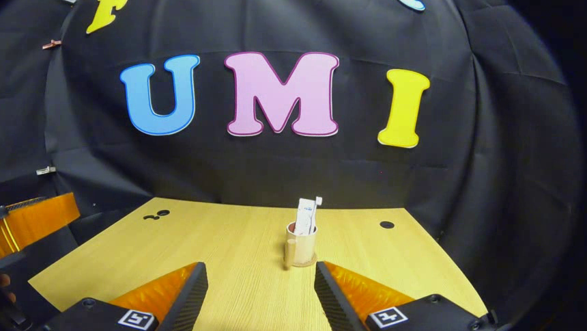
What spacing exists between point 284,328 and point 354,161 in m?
0.635

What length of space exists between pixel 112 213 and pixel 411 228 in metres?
1.305

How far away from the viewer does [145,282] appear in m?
0.361

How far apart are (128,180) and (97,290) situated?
659mm

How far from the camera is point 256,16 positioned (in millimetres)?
568

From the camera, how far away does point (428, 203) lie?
808 mm

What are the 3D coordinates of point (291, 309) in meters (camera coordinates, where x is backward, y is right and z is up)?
(-0.358, 0.011, -0.330)

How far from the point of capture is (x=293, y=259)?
52.2 centimetres

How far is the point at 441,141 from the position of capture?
73.0 centimetres

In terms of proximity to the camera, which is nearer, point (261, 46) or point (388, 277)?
point (388, 277)

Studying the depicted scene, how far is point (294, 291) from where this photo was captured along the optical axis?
1.366ft

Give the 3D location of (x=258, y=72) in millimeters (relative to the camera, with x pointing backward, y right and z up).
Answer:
(-640, -102, 337)

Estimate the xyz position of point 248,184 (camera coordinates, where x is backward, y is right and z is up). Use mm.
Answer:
(-818, -171, -81)

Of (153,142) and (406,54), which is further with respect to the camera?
(153,142)

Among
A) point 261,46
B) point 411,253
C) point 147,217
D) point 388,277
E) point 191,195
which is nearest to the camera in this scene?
point 388,277

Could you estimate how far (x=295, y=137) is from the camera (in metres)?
0.732

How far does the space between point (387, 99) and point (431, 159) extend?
32.2 centimetres

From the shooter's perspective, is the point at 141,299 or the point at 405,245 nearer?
the point at 141,299

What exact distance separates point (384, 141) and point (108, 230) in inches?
40.40

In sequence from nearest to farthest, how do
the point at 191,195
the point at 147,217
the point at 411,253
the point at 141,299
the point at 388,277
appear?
1. the point at 141,299
2. the point at 388,277
3. the point at 411,253
4. the point at 147,217
5. the point at 191,195

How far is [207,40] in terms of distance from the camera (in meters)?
0.586

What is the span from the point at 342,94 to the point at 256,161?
400 millimetres

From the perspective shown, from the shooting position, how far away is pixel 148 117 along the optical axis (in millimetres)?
658
